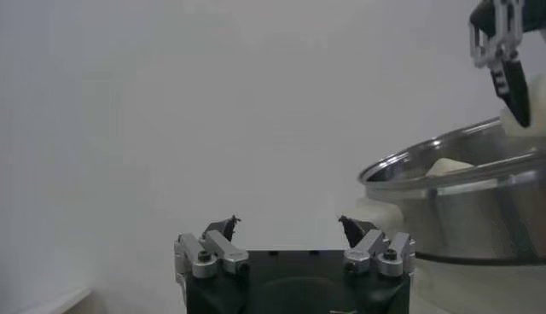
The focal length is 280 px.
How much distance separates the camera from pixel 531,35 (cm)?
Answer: 63.4 cm
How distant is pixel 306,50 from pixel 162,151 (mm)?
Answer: 397 mm
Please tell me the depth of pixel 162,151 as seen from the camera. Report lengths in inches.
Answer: 25.0 in
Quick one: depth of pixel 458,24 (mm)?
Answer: 631 mm
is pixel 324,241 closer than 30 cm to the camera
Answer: No
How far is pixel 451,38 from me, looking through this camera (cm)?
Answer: 63.3 cm
